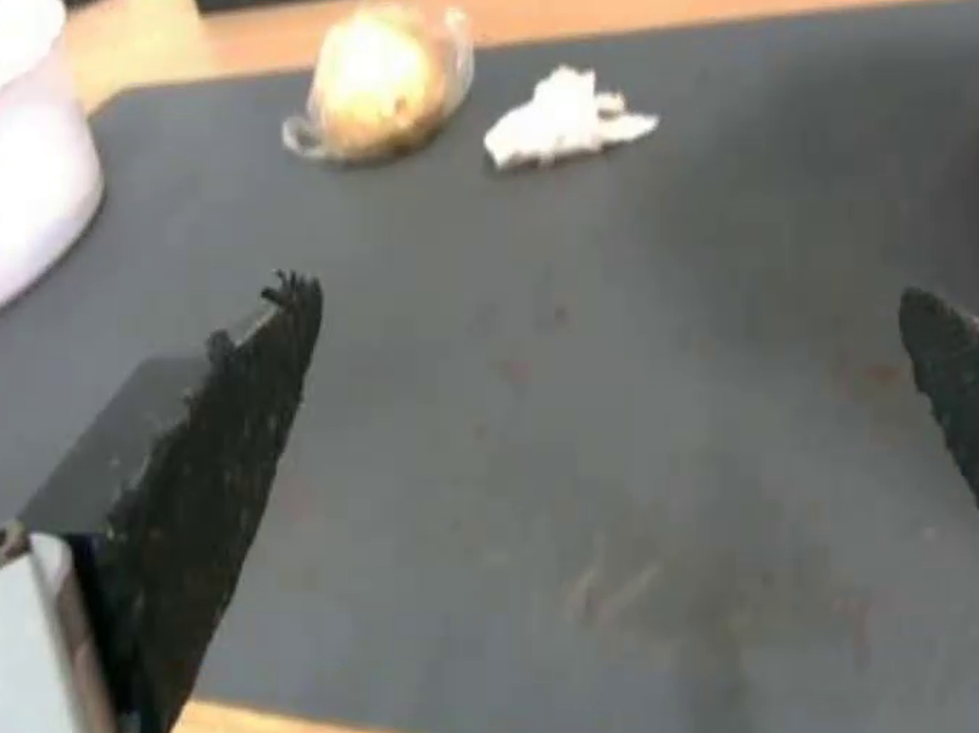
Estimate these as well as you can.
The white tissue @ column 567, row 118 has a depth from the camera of 15 in.
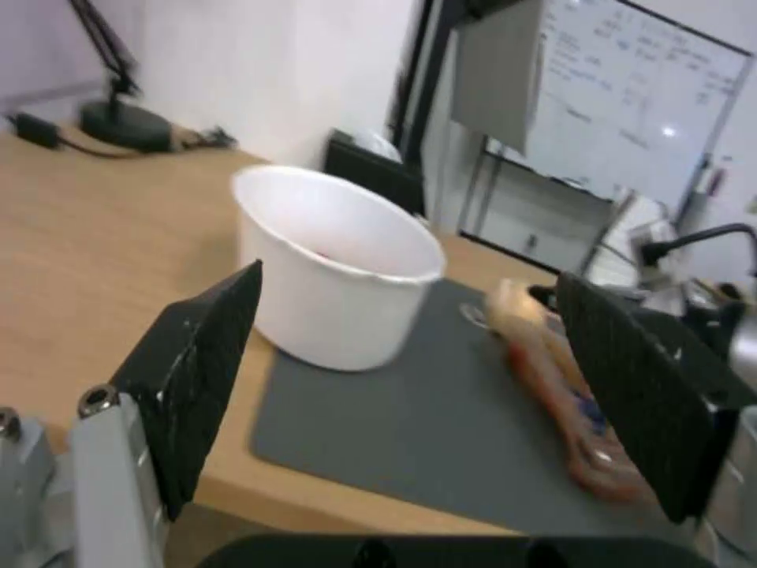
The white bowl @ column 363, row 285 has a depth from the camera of 14 in.
